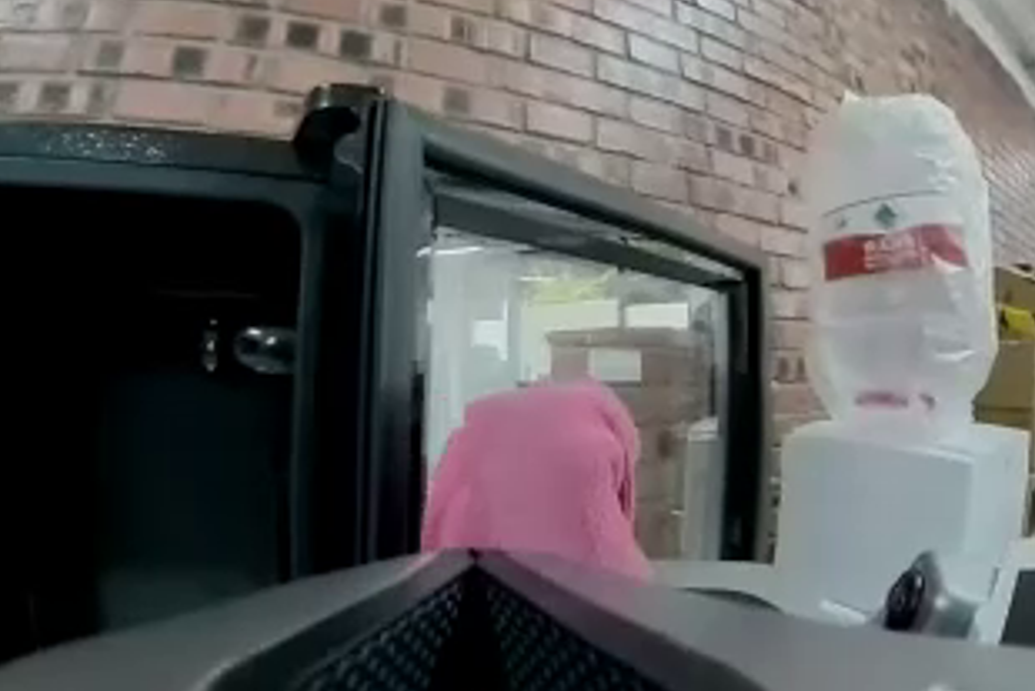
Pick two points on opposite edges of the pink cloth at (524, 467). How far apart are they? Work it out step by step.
Real size ≈ 5.6 cm
Opposite edges: (445, 457), (634, 481)
Size in pixels = √((634 − 445)² + (481 − 457)²) = 191 px
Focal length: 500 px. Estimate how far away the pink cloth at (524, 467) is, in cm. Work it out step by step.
Depth = focal length × real size ÷ size in pixels = 500 × 5.6 ÷ 191 = 14.7 cm
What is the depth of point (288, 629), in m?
0.069
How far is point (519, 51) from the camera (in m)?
0.713
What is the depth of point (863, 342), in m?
0.577
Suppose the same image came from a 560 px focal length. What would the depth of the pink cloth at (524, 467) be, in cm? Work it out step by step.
Depth = focal length × real size ÷ size in pixels = 560 × 5.6 ÷ 191 = 16.4 cm
